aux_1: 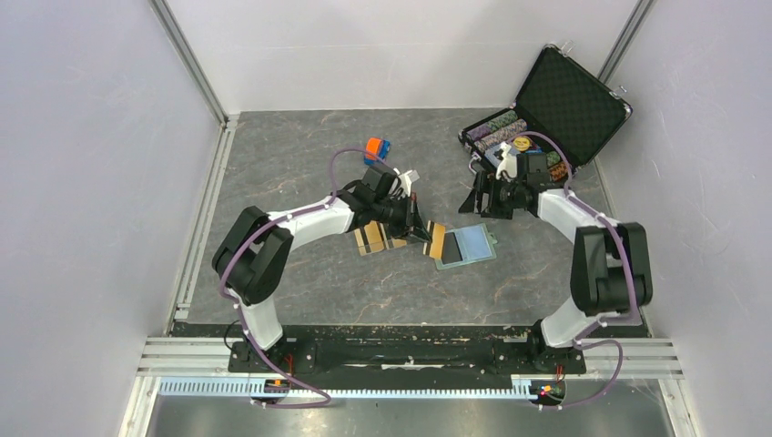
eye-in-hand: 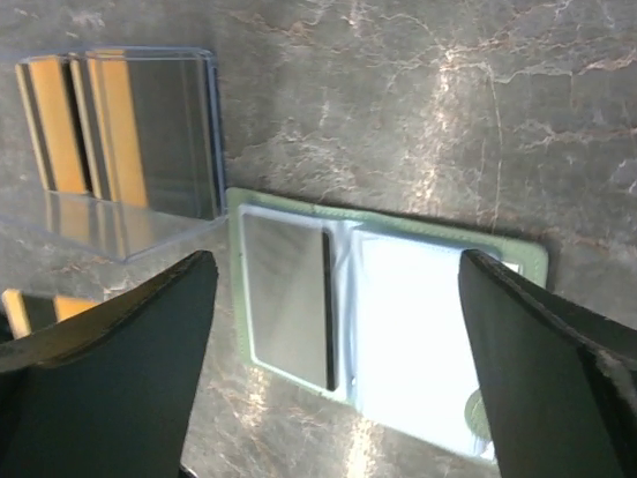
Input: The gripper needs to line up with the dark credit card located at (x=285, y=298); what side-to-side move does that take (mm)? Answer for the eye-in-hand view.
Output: left by 27 mm
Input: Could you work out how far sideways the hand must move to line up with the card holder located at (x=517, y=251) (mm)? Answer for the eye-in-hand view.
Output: right by 66 mm
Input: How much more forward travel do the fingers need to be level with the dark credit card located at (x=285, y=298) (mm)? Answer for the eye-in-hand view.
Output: 38 mm
